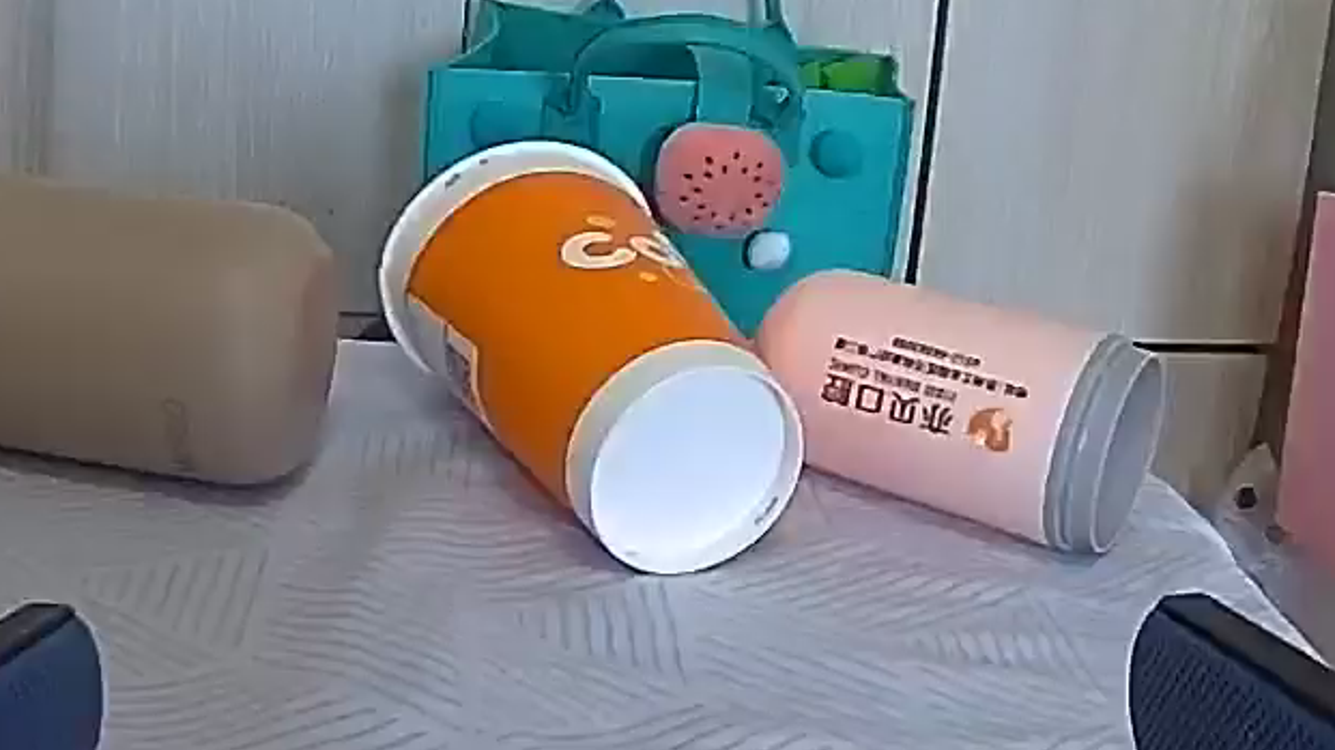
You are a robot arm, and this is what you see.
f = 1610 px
If you stuck a marker halfway between the pink cup located at (966, 402) and the orange cup located at (594, 359), which side of the marker would the pink cup located at (966, 402) be on, right or left? right
Looking from the camera, where would a wedge on the orange cup located at (594, 359) stop it from drifting sideways into the pink cup located at (966, 402), left or right? right
